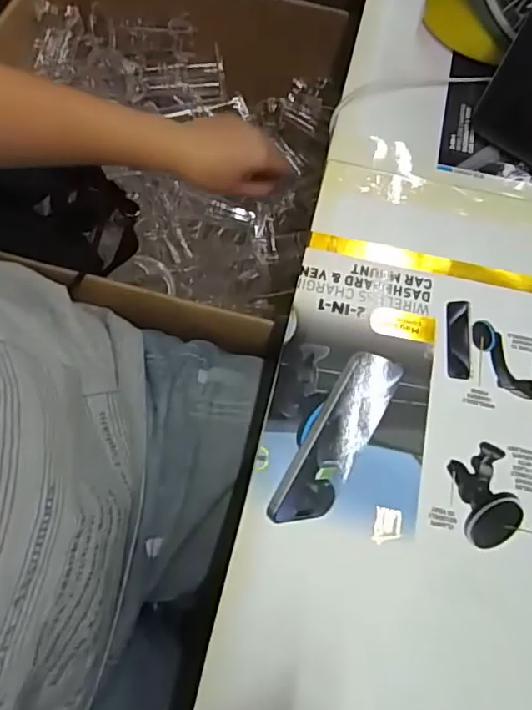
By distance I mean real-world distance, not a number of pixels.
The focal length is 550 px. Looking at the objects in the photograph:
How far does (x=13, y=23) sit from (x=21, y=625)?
2.221 feet

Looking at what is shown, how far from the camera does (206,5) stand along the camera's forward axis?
64.0cm

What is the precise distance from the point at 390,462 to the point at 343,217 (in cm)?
16.7

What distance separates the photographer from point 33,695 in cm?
33.8

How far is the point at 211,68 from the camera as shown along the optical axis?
27.11 inches

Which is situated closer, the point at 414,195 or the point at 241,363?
the point at 414,195

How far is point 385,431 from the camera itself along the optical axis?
348mm

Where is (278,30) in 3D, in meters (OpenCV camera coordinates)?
(0.015, -0.420, 0.652)

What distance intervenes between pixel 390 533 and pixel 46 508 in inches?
7.18

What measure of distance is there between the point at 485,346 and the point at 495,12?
0.252 metres

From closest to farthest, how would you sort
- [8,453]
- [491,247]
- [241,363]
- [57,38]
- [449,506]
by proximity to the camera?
[8,453] → [449,506] → [491,247] → [241,363] → [57,38]

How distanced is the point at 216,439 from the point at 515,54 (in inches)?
14.17

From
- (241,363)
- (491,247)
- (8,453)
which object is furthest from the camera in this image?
(241,363)

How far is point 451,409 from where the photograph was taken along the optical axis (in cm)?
34.9

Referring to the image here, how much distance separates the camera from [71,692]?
369 millimetres

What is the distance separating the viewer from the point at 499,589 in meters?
0.326

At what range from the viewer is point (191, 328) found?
0.513 metres

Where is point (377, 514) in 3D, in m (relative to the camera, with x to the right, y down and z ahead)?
(0.066, 0.088, 0.338)

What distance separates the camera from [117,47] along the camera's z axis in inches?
26.78

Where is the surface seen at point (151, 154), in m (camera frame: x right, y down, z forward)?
(-0.100, -0.178, 0.471)

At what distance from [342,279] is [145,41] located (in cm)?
51.5

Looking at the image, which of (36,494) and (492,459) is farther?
(492,459)
